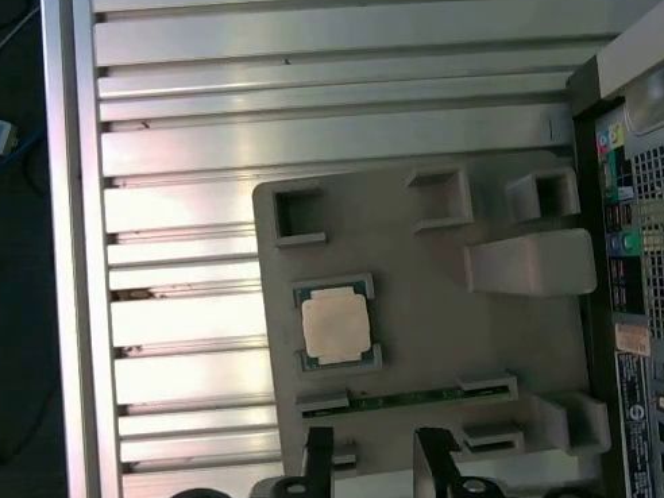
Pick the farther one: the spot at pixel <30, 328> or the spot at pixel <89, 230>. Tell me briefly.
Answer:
The more distant is the spot at pixel <30, 328>.
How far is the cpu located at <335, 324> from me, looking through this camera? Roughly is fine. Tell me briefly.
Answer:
Maybe 35 cm.
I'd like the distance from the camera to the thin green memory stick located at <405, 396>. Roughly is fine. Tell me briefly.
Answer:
36 cm, roughly.
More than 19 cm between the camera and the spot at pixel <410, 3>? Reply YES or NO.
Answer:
YES
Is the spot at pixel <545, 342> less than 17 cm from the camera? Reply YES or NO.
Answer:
NO
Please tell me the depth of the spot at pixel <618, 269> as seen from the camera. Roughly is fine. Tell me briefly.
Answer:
The spot at pixel <618, 269> sits about 35 cm away.
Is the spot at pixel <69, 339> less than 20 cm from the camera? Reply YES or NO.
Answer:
NO
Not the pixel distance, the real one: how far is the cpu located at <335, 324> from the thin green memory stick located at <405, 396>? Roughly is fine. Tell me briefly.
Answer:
Just about 7 cm.
